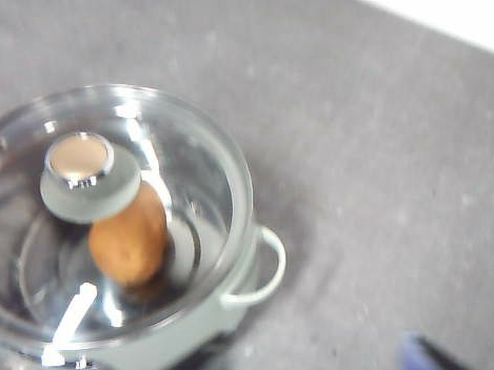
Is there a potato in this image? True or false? True.
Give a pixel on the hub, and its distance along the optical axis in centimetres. I can't spot any hub.
